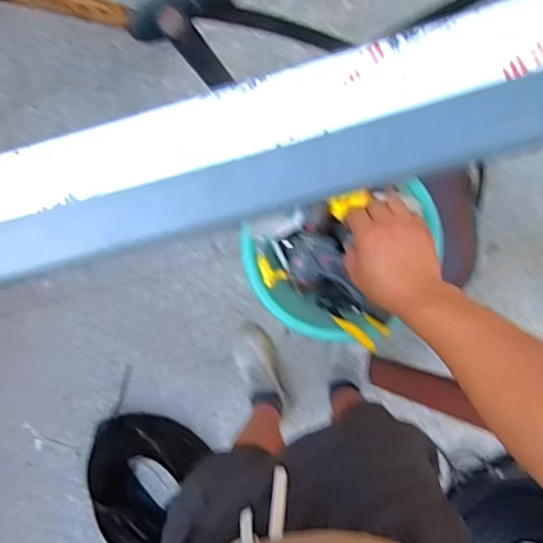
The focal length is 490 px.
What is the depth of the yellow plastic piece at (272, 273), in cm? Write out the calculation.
Edge pixels: (258, 253), (275, 285)
Real size ≈ 6.2 cm
Size in pixels = √((275 − 258)² + (285 − 253)²) = 36 px
Depth = focal length × real size ÷ size in pixels = 490 × 6.2 ÷ 36 = 84.4 cm
